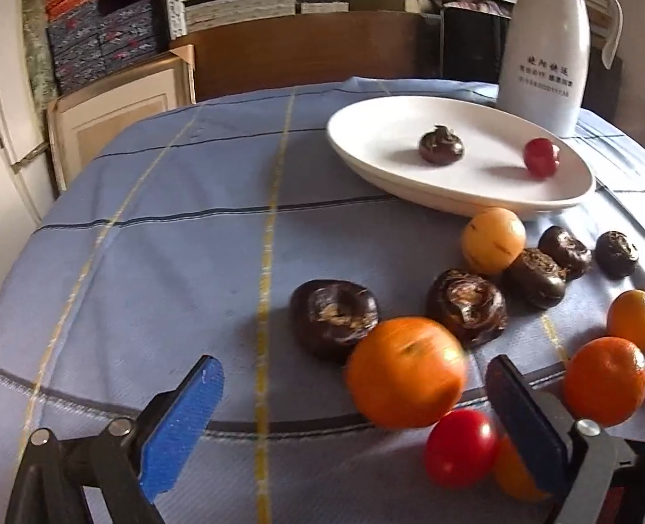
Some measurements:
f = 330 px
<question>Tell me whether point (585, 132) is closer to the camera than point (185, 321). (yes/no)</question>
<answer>No</answer>
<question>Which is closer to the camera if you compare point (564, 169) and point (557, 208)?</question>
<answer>Point (557, 208)</answer>
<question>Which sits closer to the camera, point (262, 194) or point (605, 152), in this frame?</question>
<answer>Point (262, 194)</answer>
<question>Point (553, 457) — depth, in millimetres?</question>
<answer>53 millimetres</answer>
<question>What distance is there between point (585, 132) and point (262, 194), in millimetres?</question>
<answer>545 millimetres</answer>
